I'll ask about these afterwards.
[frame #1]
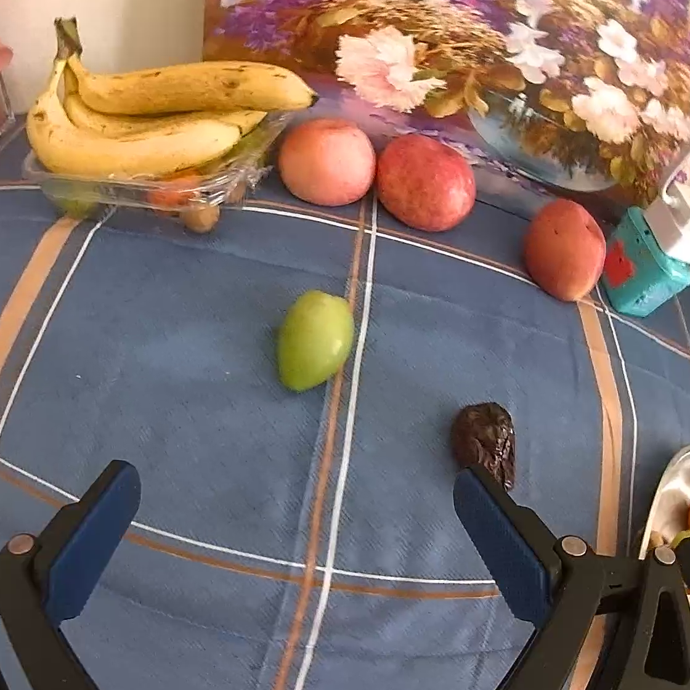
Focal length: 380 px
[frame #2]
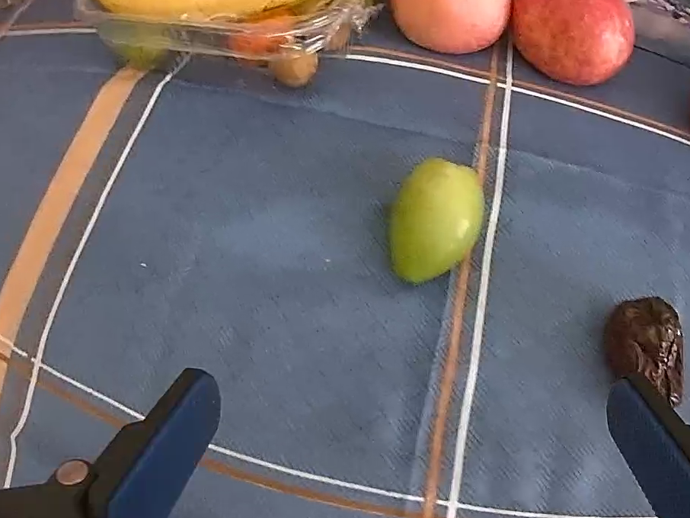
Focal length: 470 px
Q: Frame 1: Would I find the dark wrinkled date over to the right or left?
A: right
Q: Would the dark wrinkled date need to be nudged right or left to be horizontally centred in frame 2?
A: left
